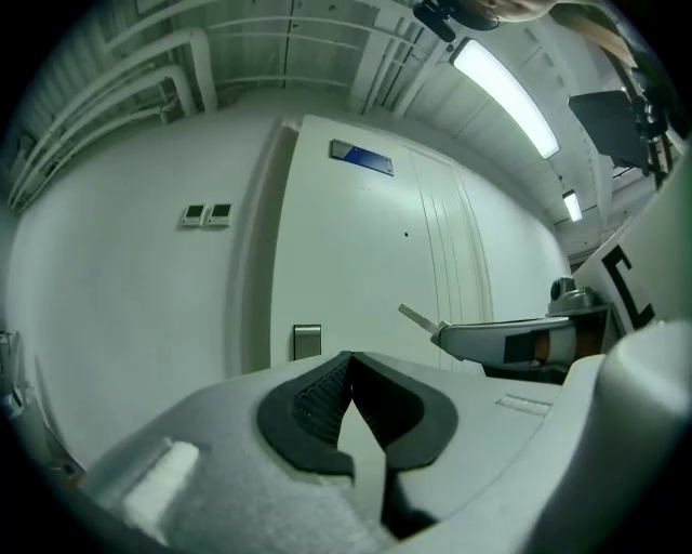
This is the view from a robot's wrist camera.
<question>Between the surface at (240, 201) and the surface at (428, 213), how far is it?</question>
<answer>Estimated: 0.739 metres.</answer>
<question>What is the distance between the surface at (211, 199) and the surface at (383, 196), measured point to point?</question>
<answer>0.629 metres or so.</answer>
<question>Which would the camera see as farther away: the surface at (252, 273) or the surface at (428, 213)?</question>
<answer>The farther one is the surface at (428, 213).</answer>
